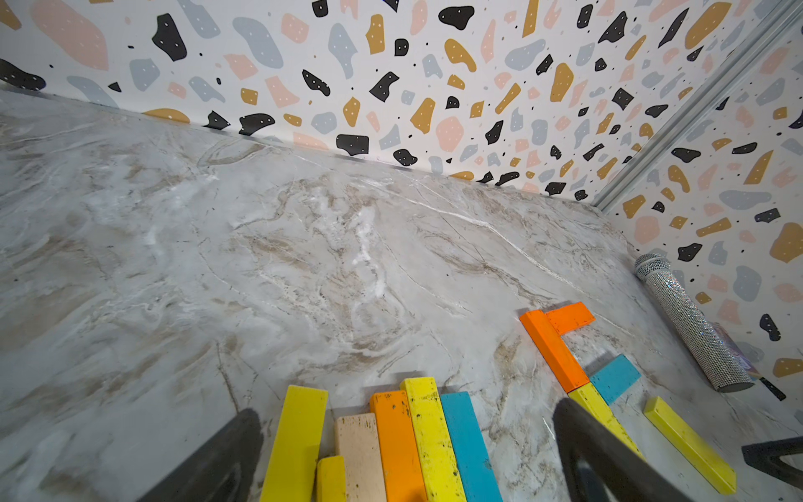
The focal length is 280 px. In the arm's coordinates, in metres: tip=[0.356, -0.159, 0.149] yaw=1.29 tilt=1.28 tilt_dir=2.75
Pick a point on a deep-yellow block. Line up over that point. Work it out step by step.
Deep-yellow block: at (288, 485)
Where the gripper would land: (335, 484)
Error right in the picture ≈ -0.026 m
Error up in the picture ≈ 0.001 m
Picture right, in the arm's axes = (cos(yaw), sin(yaw)) = (cos(1.29), sin(1.29)) = (0.277, 0.961)
Picture up, in the arm's axes = (-sin(yaw), cos(yaw)) = (-0.961, 0.277)
Move = error right × picture right + error up × picture up = -0.026 × (0.277, 0.961) + 0.001 × (-0.961, 0.277) = (-0.008, -0.025) m
New position = tip + move = (0.356, -0.159) + (-0.008, -0.025) = (0.348, -0.184) m
Distance to move = √((-0.008)² + (-0.025)²) = 0.026 m
Lined up before the move (within 0.02 m)? 0.026 ≥ 0.02, so no
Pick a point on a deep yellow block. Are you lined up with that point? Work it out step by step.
Deep yellow block: at (586, 396)
Where the gripper would land: (335, 484)
Error right in the picture ≈ 0.257 m
Error up in the picture ≈ 0.083 m
Picture right, in the arm's axes = (cos(yaw), sin(yaw)) = (cos(1.29), sin(1.29)) = (0.277, 0.961)
Picture up, in the arm's axes = (-sin(yaw), cos(yaw)) = (-0.961, 0.277)
Move = error right × picture right + error up × picture up = 0.257 × (0.277, 0.961) + 0.083 × (-0.961, 0.277) = (-0.009, 0.270) m
New position = tip + move = (0.356, -0.159) + (-0.009, 0.270) = (0.347, 0.111) m
Distance to move = √((-0.009)² + 0.270²) = 0.270 m
Lined up (within 0.02 m)? 0.270 ≥ 0.02, so no
